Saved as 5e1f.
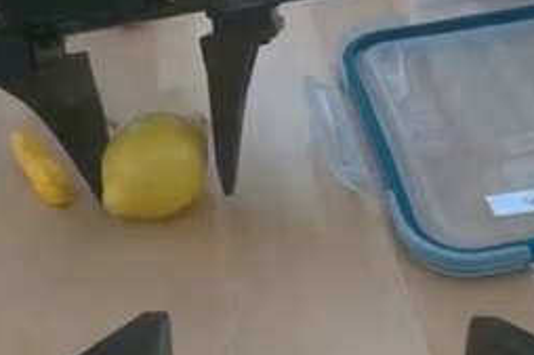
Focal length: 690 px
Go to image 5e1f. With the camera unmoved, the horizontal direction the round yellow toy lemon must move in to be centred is right.
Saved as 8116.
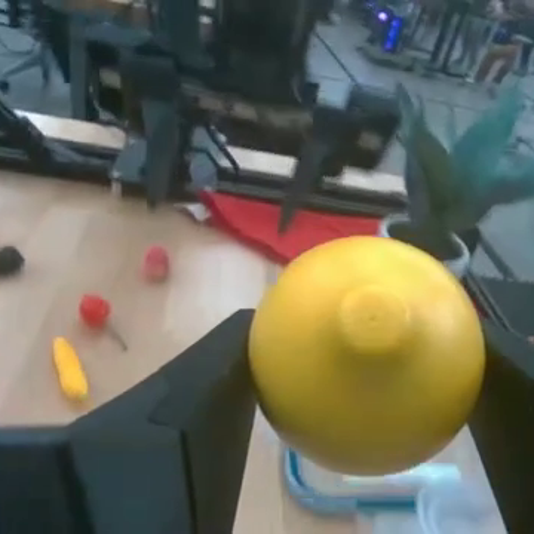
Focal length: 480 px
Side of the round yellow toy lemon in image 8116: right.
